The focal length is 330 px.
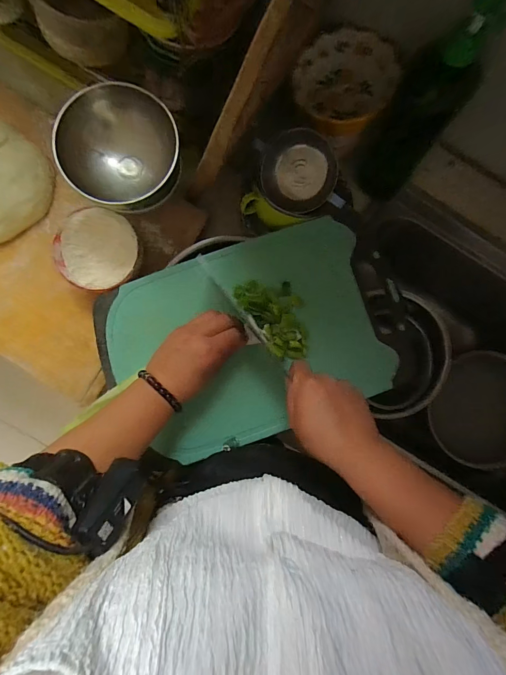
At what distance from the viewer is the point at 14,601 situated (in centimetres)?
22.5

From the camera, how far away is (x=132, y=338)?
468 millimetres

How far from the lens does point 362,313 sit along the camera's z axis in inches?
19.02

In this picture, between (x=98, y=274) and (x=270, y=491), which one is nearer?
(x=270, y=491)

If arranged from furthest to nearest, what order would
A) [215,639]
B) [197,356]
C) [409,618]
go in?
[197,356], [409,618], [215,639]

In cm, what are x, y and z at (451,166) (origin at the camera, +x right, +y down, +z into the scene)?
(33.6, -28.9, 56.5)

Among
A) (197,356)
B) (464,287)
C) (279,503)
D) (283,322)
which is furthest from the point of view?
(464,287)

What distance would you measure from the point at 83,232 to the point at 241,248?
0.231 m

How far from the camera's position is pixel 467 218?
602 millimetres

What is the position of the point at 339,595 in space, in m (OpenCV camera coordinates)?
(0.052, 0.157, 0.203)

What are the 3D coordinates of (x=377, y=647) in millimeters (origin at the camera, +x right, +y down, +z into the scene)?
(67, 166, 179)

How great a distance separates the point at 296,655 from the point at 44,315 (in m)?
0.539

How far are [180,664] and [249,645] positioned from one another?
0.120 feet

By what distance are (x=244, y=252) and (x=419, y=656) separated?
438 mm

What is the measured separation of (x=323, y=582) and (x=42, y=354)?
1.642 feet

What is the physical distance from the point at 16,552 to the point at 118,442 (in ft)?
0.386

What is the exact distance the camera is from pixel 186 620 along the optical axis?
17.9cm

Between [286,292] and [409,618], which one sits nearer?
[409,618]

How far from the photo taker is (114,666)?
5.94 inches

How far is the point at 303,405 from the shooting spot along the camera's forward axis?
1.191 feet

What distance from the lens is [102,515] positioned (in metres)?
0.265

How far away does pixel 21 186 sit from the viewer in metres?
0.505

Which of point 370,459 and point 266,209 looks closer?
point 370,459
